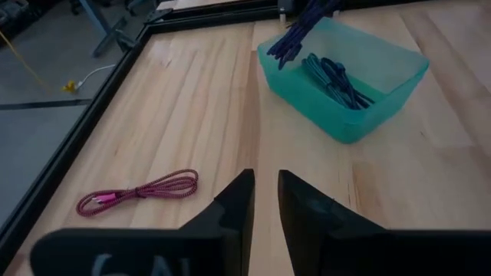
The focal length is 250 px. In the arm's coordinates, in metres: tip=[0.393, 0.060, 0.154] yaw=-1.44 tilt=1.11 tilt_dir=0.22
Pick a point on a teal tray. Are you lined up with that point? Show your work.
Teal tray: at (386, 68)
Where the gripper would land, going straight down: below the image
Offset right in the image ≈ 0.157 m
Offset up in the image ≈ 0.235 m
Image right, in the arm's axes = (cos(yaw), sin(yaw)) = (cos(-1.44), sin(-1.44)) = (0.130, -0.991)
Image up, in the arm's axes = (-sin(yaw), cos(yaw)) = (0.991, 0.130)
Move = offset right × image right + offset up × image up = 0.157 × (0.130, -0.991) + 0.235 × (0.991, 0.130) = (0.253, -0.125) m
Goal = tip + move = (0.393, 0.060) + (0.253, -0.125) = (0.646, -0.065) m
Distance to move = √(0.253² + (-0.125)²) = 0.282 m
Lined up (within 0.02 m)? 0.282 ≥ 0.02, so no
